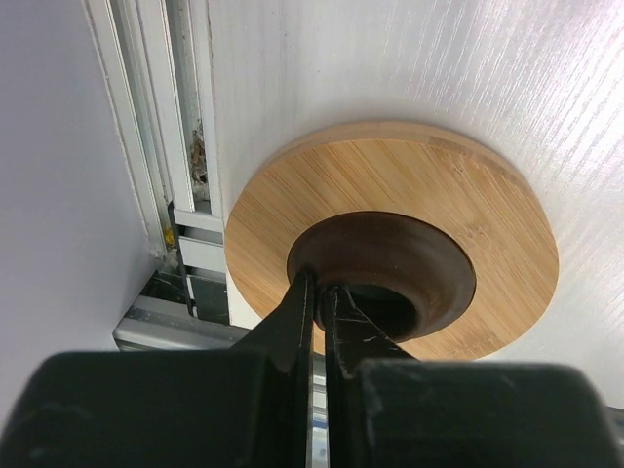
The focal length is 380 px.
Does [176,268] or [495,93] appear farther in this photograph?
[176,268]

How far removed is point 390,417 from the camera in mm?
31

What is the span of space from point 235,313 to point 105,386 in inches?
6.49

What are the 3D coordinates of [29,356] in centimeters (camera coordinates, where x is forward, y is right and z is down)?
(17.2, -13.1, 5.6)

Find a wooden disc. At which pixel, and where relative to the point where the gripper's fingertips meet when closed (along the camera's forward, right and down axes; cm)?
(468, 211), offset (-4.0, 4.3, -2.6)

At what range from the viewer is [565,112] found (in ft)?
0.326

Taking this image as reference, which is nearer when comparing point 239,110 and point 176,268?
point 239,110

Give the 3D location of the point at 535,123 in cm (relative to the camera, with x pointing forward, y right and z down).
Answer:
(10.3, 5.9, -3.0)

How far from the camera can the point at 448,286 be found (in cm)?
12.2

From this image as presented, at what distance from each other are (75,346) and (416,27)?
21.9 centimetres

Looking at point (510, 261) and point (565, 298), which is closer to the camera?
point (510, 261)

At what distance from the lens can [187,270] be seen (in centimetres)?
21.1

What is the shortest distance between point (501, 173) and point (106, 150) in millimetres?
176

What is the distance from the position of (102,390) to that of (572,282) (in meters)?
0.154

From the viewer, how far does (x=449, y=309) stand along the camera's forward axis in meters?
0.127

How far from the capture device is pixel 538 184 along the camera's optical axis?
115mm

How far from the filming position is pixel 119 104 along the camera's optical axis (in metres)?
0.178

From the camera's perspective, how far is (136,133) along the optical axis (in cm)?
18.6
